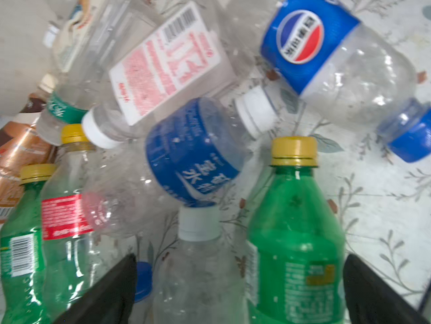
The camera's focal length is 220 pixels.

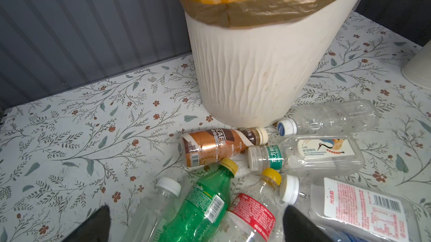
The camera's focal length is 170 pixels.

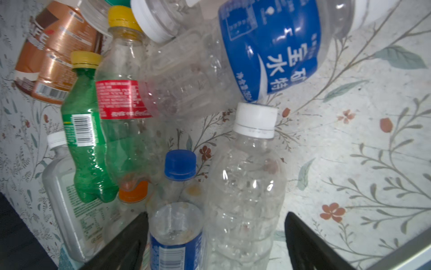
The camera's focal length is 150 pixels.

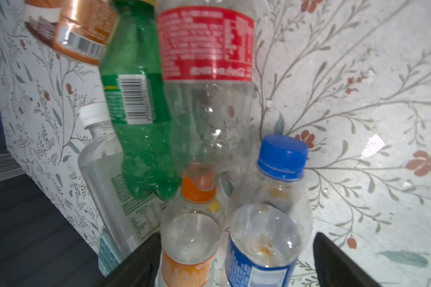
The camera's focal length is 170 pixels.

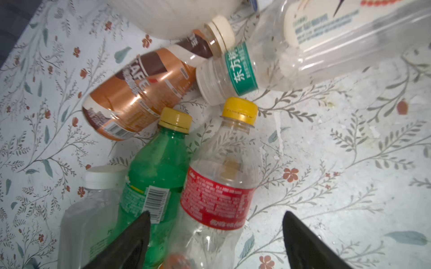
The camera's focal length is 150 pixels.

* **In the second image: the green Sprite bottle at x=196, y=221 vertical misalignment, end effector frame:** 0.14 m down
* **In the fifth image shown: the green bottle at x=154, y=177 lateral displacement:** 0.05 m to the left
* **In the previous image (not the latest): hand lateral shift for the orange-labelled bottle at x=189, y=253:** 0.04 m to the left
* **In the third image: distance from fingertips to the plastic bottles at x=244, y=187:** 0.03 m
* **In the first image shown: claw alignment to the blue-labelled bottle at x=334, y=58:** 0.05 m to the right, then 0.07 m up
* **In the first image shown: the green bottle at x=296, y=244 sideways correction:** 0.03 m to the right
